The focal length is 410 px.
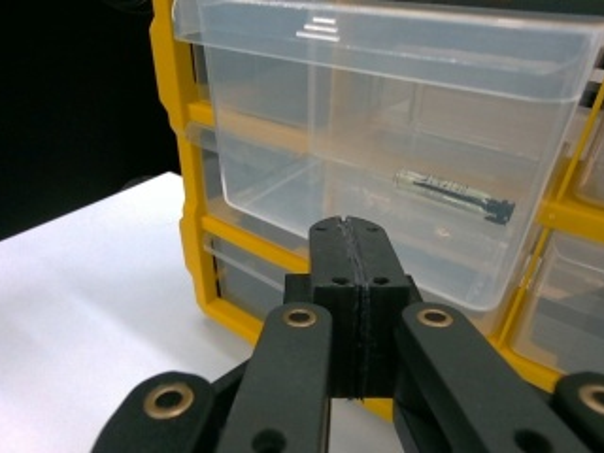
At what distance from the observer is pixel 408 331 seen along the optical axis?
0.072 m

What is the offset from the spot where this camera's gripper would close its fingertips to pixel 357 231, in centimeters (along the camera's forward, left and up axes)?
(0.9, -0.6, 0.5)

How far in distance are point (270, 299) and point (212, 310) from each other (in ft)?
0.240

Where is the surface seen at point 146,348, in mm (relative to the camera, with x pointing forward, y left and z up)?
(378, 143, -112)

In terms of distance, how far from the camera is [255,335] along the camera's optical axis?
0.364 metres

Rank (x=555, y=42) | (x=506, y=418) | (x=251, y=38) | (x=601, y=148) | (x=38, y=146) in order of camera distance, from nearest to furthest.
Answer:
(x=506, y=418)
(x=555, y=42)
(x=251, y=38)
(x=601, y=148)
(x=38, y=146)

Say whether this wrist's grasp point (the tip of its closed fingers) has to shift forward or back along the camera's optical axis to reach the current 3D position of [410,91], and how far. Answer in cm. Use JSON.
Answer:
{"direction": "forward", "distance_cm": 8.9}

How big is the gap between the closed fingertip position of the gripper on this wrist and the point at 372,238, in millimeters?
9

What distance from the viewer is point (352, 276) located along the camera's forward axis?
8.7 centimetres

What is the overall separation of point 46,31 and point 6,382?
1.180 meters

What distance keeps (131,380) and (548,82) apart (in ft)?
1.204

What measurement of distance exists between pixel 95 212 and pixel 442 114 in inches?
20.75

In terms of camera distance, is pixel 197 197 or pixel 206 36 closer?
pixel 206 36

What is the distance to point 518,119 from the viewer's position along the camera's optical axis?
0.176 m

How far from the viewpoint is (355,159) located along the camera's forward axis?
231 mm

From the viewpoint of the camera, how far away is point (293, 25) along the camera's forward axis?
0.107m

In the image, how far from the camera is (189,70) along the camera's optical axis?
288 mm

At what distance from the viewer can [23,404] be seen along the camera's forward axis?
32.7 cm

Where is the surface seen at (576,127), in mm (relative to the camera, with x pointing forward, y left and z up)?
(168, -115, 41)

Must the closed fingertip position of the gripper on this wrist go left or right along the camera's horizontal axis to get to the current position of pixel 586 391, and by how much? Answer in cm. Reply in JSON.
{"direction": "right", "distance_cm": 2.9}

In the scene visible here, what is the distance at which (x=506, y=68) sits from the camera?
0.082m

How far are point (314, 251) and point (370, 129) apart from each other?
0.138 m

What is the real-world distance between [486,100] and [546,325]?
121 mm

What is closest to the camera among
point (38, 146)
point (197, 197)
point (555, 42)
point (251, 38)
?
point (555, 42)

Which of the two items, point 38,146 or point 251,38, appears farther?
point 38,146

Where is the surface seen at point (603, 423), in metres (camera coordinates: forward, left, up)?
(0.052, -0.039, -0.025)
